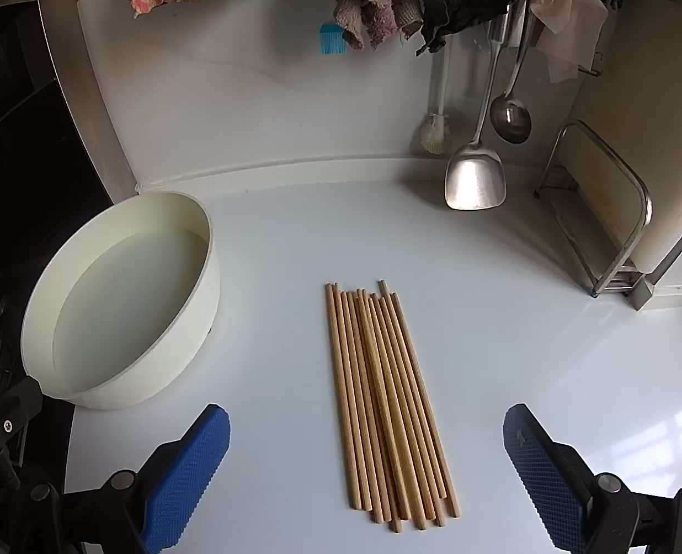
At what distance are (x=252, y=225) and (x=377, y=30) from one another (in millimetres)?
296

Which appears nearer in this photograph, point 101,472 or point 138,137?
point 101,472

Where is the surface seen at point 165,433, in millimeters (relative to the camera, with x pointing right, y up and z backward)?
(-177, -147, -276)

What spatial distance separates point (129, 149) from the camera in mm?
434

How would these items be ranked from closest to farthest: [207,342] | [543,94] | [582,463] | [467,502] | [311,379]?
1. [582,463]
2. [467,502]
3. [311,379]
4. [207,342]
5. [543,94]

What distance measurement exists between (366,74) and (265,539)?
522 mm

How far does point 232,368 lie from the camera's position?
1.051 feet

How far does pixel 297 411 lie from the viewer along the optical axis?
0.952 feet

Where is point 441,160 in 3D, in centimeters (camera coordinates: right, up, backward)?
(14.8, 18.1, -48.0)

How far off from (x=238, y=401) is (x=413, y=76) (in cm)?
44.1

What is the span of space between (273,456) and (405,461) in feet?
0.379

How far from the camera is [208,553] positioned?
0.204 meters

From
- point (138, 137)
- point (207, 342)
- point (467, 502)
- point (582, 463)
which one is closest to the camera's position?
point (582, 463)

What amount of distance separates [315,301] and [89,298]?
1.010ft

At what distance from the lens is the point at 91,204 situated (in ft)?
1.325

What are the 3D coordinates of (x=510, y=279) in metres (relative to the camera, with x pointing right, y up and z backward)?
(0.205, 0.001, -0.378)

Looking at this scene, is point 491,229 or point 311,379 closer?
point 311,379

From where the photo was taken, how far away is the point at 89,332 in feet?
1.074

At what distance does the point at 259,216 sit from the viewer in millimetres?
467

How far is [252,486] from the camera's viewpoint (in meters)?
0.245

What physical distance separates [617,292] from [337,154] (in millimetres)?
453

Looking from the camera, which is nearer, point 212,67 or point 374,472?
point 374,472

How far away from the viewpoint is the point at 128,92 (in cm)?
36.3
